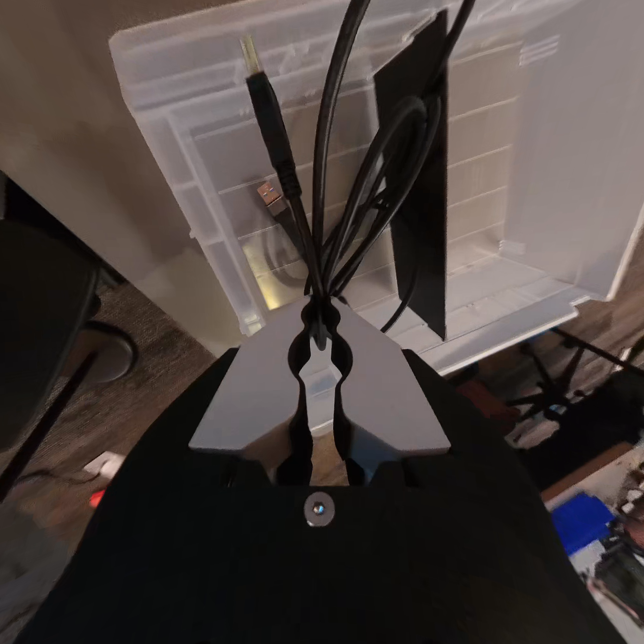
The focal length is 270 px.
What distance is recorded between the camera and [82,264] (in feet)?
0.70

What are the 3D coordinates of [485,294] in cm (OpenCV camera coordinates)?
(15.9, -2.7, 26.2)

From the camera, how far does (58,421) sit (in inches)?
39.59

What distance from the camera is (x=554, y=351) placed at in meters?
1.76

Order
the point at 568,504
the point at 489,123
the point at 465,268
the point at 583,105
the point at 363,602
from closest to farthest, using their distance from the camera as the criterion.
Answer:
the point at 363,602 < the point at 583,105 < the point at 489,123 < the point at 465,268 < the point at 568,504

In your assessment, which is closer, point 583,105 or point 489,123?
point 583,105

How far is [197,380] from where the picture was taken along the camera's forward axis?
0.08 metres

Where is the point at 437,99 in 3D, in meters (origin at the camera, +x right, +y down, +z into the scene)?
(0.060, -0.115, 0.140)

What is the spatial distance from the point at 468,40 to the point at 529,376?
7.109ft

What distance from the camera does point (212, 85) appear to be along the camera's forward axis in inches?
5.17

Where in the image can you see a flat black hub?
(421, 181)

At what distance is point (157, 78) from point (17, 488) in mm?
1707

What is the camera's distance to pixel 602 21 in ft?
0.57

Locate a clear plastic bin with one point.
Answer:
(488,278)

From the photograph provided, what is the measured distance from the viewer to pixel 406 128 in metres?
0.16

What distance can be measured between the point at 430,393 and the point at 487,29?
23.6 centimetres

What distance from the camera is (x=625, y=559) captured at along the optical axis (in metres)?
2.05

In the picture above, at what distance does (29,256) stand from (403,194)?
26.7 cm

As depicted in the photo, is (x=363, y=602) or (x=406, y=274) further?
(x=406, y=274)
